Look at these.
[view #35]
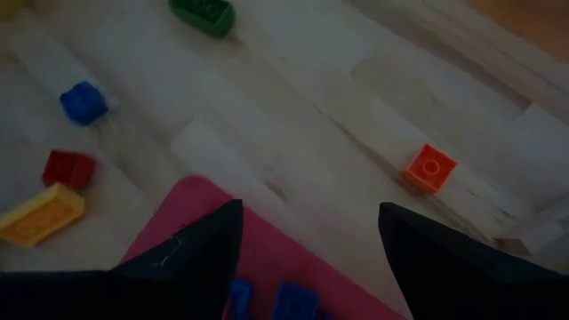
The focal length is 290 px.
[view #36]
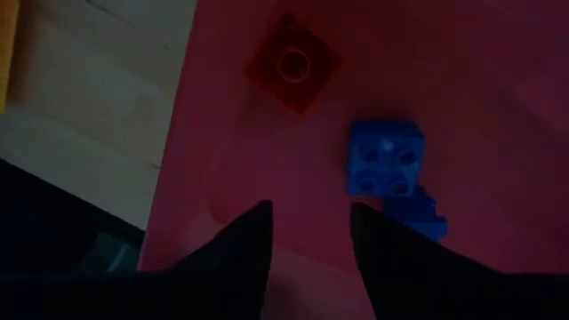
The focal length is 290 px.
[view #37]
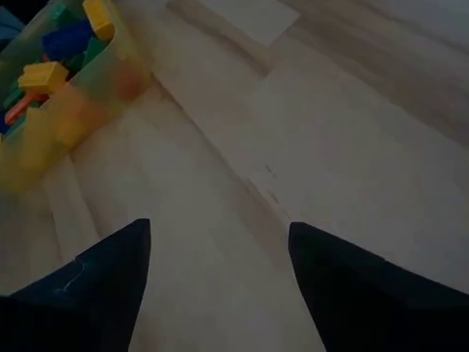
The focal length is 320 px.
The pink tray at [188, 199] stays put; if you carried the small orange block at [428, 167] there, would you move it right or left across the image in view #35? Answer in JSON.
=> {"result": "left"}
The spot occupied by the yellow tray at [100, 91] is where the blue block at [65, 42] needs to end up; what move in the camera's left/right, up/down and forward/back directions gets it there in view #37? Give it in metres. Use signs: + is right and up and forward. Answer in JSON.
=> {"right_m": 0.053, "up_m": -0.069, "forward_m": -0.041}
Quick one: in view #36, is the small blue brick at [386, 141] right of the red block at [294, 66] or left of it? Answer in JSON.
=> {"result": "right"}
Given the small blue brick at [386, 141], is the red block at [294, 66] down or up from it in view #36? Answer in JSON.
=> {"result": "up"}
